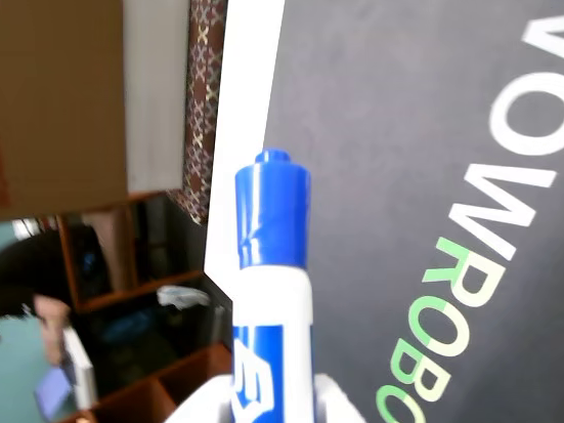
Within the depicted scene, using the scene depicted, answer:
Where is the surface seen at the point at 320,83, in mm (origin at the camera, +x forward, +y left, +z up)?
(267, -29, 94)

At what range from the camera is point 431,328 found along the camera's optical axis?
23.0cm

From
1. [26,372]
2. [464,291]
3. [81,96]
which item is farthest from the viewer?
[26,372]

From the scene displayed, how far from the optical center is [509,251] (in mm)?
189

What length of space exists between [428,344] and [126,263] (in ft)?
5.73

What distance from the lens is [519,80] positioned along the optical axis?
17.5 centimetres

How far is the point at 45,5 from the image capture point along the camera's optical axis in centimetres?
50.8

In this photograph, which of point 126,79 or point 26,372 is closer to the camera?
point 126,79

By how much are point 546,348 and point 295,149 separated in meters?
0.21

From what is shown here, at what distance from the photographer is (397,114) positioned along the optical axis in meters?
0.23

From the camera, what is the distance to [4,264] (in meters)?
1.34

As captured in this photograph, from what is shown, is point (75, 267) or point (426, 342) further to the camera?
point (75, 267)

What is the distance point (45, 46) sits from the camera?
528mm

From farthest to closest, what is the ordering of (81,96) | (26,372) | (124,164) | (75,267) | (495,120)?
1. (26,372)
2. (75,267)
3. (124,164)
4. (81,96)
5. (495,120)

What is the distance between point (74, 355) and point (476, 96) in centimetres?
166.5

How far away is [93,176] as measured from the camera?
0.64 metres

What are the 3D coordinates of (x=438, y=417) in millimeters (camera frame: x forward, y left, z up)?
(235, -106, -140)

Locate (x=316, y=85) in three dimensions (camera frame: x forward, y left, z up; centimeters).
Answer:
(26.9, -2.6, 9.4)

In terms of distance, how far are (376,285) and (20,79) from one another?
1.891 feet

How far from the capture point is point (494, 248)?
0.637ft

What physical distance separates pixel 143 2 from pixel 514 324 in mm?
667

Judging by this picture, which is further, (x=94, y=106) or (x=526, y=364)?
(x=94, y=106)

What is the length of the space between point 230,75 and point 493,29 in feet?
0.75
